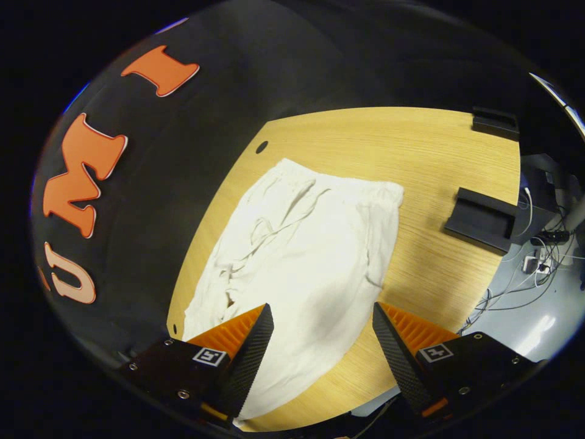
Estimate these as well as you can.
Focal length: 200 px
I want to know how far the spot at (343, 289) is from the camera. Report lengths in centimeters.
20.3 cm
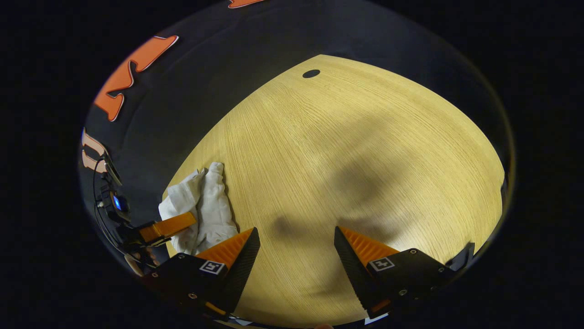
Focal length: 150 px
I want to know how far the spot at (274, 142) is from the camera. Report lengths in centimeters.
31.2 cm
